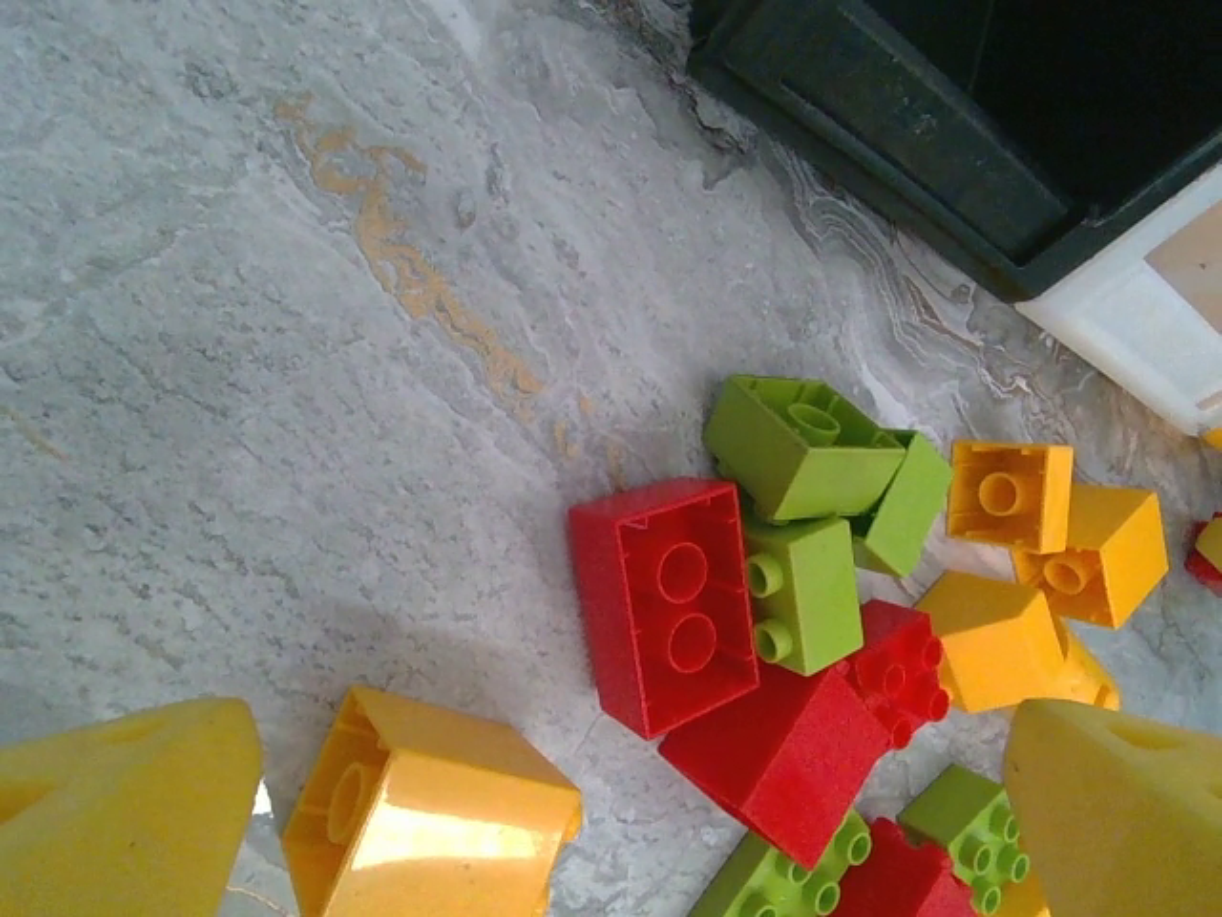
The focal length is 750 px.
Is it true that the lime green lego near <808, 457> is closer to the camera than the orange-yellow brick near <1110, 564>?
yes
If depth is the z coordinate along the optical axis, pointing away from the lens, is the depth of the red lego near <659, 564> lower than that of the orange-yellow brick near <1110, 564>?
yes
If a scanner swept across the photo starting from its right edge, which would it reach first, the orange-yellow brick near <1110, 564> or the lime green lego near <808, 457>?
the orange-yellow brick
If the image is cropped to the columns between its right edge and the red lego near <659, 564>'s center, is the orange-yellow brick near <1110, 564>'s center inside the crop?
yes
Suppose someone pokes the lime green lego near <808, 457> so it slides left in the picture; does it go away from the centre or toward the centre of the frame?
toward the centre
